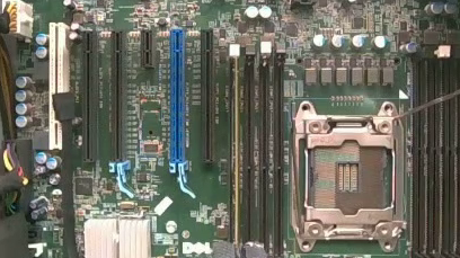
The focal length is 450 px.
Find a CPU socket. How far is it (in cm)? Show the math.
Location: (348, 176)
Opposite edges: (348, 116), (348, 239)
Size in pixels = 239 - 116 = 123 px
True size ≈ 8.4 cm
Depth = focal length * true size / size in pixels = 450 * 8.4 / 123 = 30.7 cm
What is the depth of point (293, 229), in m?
0.305
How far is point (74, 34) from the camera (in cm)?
30.1
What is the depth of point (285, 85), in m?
0.307
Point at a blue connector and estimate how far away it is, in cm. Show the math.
Location: (178, 162)
Opposite edges: (172, 29), (183, 191)
Size in pixels = sqrt((183 - 172)^2 + (191 - 29)^2) = 162 px
True size ≈ 10.9 cm
Depth = focal length * true size / size in pixels = 450 * 10.9 / 162 = 30.3 cm
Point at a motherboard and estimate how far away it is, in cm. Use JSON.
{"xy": [246, 98], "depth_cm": 30.6}
